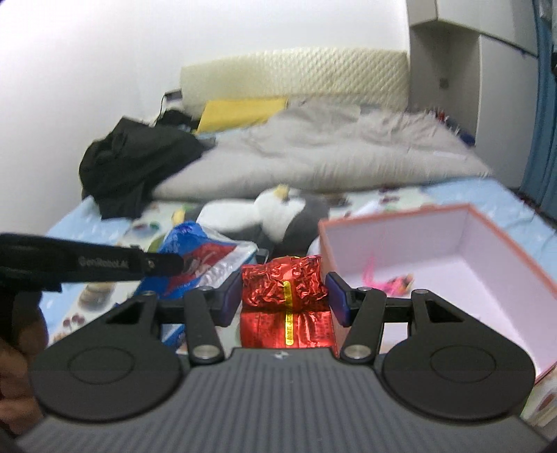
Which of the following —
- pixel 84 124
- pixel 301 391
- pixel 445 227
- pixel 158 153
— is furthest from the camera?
pixel 84 124

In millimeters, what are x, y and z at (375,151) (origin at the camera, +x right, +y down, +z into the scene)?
(284, -199, 746)

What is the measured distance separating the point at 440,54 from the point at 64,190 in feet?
9.475

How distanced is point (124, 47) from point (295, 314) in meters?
2.433

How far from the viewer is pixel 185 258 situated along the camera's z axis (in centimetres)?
18.9

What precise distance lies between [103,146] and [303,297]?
926 mm

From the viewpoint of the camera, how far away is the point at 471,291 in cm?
36.4

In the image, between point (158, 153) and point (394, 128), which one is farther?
point (394, 128)

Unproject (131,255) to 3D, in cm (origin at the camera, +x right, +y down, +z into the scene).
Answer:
(-7.8, 2.0, 11.5)

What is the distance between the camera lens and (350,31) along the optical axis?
1606 mm

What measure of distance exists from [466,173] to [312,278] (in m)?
0.918

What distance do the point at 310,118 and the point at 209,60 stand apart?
1275mm

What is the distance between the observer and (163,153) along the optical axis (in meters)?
0.828

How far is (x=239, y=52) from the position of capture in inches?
69.14

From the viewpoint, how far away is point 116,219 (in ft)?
2.337

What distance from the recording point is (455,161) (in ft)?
2.656

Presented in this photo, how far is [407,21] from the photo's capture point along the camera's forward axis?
4.788 feet

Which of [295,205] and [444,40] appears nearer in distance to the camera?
[295,205]

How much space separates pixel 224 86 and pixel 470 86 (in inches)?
76.08

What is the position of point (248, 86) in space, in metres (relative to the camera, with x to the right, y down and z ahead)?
(-0.273, -1.015, 1.831)

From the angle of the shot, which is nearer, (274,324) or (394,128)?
(274,324)

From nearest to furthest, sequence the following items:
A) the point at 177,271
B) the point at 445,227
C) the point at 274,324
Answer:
the point at 274,324
the point at 177,271
the point at 445,227

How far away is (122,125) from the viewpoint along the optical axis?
1.041 metres
